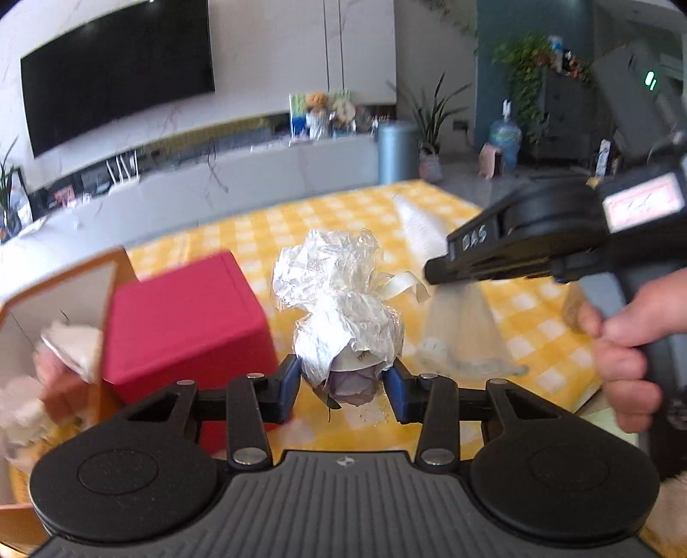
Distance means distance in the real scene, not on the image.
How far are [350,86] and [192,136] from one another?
3.207 feet

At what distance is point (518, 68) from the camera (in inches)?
71.81

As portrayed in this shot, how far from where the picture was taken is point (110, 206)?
1309mm

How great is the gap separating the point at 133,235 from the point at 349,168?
4.152 ft

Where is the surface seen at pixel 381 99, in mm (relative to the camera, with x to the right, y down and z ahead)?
(238, -1203, 1798)

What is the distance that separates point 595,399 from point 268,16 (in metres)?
2.032

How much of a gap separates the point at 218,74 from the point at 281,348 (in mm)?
1720

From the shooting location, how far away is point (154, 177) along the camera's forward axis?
1365 mm

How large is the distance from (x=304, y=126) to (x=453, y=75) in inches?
46.16

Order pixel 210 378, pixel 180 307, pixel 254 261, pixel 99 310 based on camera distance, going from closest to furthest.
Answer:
pixel 210 378, pixel 180 307, pixel 99 310, pixel 254 261

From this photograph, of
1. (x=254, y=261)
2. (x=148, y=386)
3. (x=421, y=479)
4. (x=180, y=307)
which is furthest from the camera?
(x=254, y=261)

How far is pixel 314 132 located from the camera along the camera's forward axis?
1.670 meters

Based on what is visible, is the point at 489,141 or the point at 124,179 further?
the point at 489,141

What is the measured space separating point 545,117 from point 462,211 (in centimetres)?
231.0

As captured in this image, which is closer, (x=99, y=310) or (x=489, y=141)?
(x=99, y=310)

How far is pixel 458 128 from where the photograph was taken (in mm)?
2125

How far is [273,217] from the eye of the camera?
0.589 metres

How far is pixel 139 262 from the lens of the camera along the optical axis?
0.489 meters

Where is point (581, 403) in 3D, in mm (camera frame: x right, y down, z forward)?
(253, 124, 258)

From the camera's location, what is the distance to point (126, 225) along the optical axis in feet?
4.591

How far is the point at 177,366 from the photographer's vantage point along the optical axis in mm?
172

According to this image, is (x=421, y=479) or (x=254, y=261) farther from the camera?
(x=254, y=261)

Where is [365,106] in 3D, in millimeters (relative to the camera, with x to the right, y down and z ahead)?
(134, -1139, 1793)
